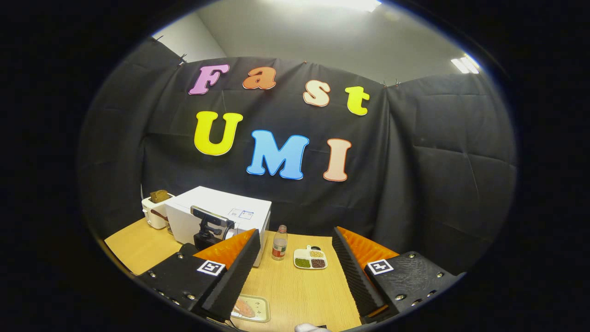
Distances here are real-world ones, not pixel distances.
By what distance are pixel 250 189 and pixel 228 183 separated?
0.145 metres

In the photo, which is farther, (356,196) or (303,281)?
(356,196)

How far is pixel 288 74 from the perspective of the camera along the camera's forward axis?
832 mm

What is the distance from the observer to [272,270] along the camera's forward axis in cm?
46.5

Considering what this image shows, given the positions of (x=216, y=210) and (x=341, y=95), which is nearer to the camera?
(x=216, y=210)

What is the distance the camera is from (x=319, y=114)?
87.6 cm

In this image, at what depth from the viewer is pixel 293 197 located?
2.922 feet

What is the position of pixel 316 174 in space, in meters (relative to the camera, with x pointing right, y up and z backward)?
(0.129, -0.039, -0.895)

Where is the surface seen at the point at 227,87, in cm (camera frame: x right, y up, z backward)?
(-46.8, 63.2, -78.3)

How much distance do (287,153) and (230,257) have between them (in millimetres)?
811

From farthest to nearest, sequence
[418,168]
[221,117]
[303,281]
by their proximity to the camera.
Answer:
[221,117] > [418,168] > [303,281]

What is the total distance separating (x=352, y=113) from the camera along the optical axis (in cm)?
89.7

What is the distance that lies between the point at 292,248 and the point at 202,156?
81.2cm

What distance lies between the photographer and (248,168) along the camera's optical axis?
0.855 meters

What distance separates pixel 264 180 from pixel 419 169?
2.894ft

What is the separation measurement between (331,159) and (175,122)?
110.4cm

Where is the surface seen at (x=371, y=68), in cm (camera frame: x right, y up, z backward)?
(69.5, 105.4, -92.4)

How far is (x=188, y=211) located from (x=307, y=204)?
672 millimetres

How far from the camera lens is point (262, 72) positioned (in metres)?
0.806

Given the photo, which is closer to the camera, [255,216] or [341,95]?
[255,216]

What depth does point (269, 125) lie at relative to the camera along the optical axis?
2.787ft

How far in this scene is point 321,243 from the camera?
71.3 cm

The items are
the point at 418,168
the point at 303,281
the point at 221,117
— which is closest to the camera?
the point at 303,281
